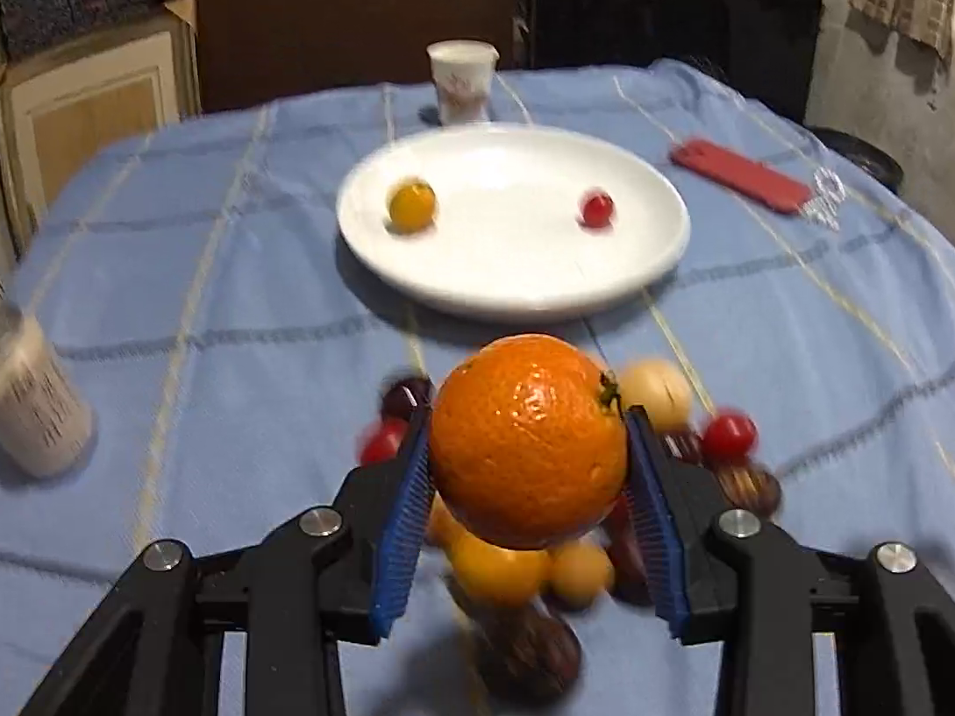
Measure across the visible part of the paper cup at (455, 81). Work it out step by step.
Physical size ≈ 6.0 cm
Edges: (435, 84), (492, 77)
Size in pixels = √((492 − 435)² + (84 − 77)²) = 57 px
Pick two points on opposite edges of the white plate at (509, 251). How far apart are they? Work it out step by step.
Physical size ≈ 24.7 cm
Edges: (338, 223), (689, 223)
Size in pixels = 689 − 338 = 351 px
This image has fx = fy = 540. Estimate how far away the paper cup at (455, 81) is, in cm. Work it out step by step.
Distance = focal length × physical size / size in pixels = 540 × 6.0 / 57 = 56.8 cm
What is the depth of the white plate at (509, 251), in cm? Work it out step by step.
Distance = focal length × physical size / size in pixels = 540 × 24.7 / 351 = 38.0 cm
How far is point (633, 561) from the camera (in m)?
0.200
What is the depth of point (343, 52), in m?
1.191
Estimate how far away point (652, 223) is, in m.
0.403
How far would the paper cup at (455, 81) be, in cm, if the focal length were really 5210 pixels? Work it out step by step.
Distance = focal length × physical size / size in pixels = 5210 × 6.0 / 57 = 548.4 cm
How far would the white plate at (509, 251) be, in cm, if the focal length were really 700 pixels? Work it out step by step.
Distance = focal length × physical size / size in pixels = 700 × 24.7 / 351 = 49.3 cm
